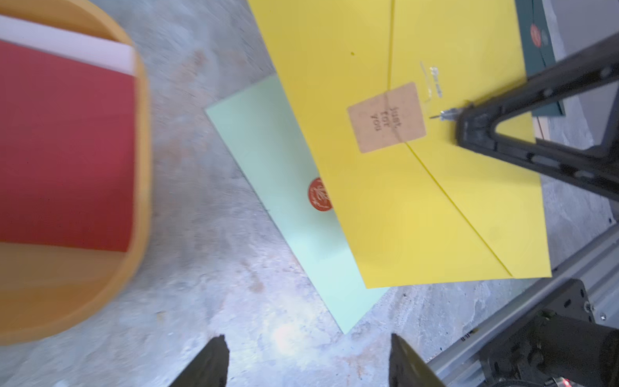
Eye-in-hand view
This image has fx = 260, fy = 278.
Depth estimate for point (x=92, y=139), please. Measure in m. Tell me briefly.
The depth is 0.182 m.
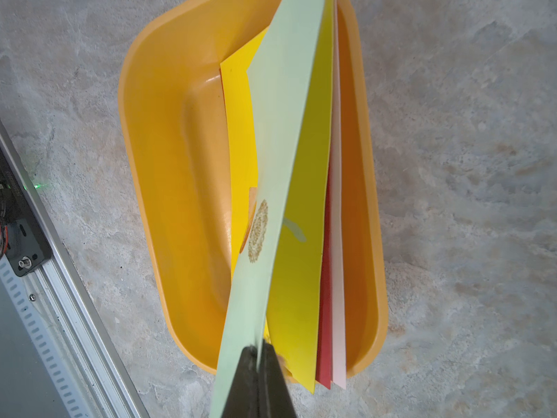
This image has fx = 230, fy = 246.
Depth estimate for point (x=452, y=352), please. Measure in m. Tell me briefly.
The depth is 0.208 m.
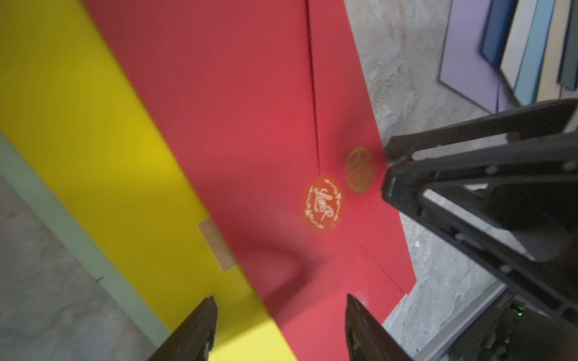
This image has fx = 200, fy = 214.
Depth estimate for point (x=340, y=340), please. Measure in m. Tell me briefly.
The depth is 0.137 m.
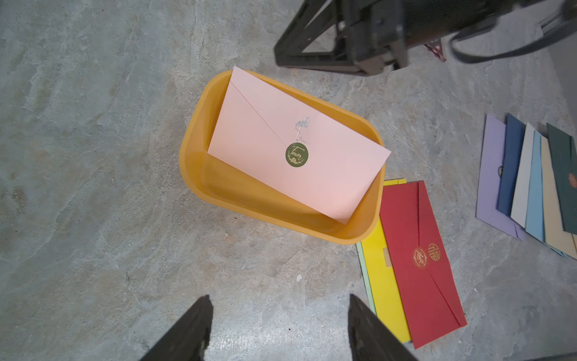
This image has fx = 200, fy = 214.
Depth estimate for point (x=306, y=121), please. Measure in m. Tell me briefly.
The depth is 0.252 m.
